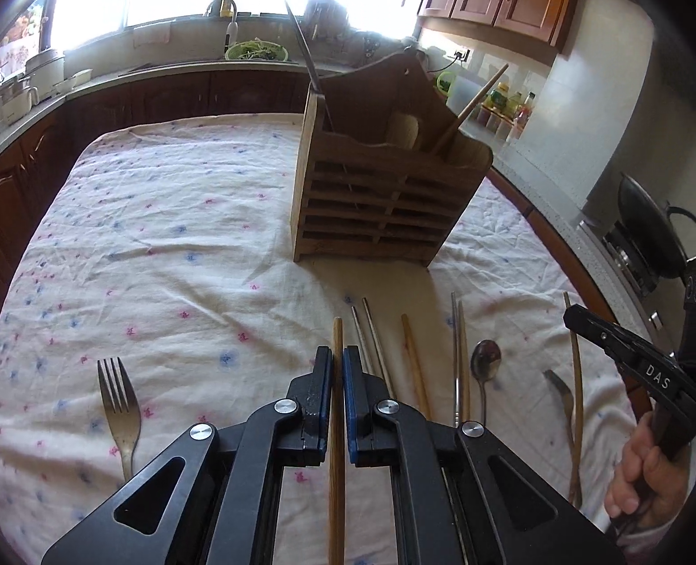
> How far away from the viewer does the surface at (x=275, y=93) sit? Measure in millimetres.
917 mm
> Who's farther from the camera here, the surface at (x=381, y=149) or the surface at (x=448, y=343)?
The surface at (x=448, y=343)
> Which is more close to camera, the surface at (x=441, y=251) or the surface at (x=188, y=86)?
The surface at (x=441, y=251)
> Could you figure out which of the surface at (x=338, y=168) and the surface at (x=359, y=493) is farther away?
The surface at (x=338, y=168)
